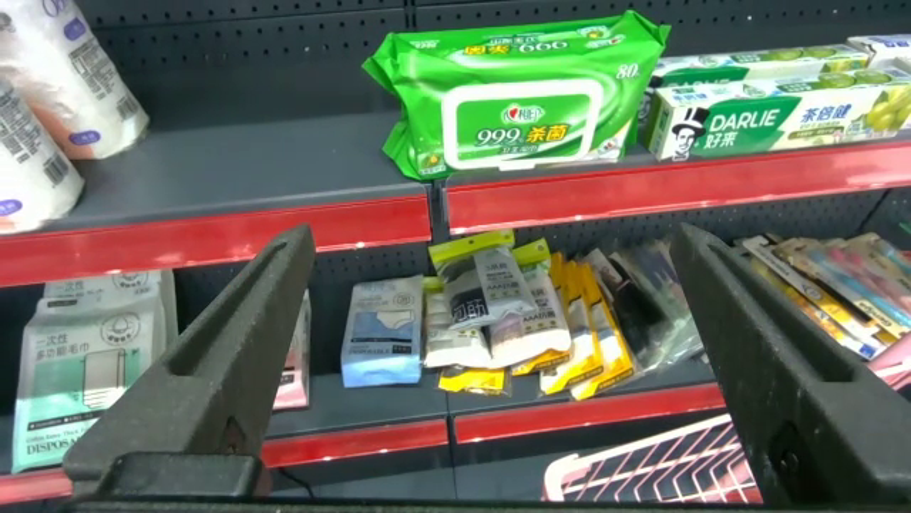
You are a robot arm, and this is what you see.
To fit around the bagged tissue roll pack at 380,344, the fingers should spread 12.1 cm.
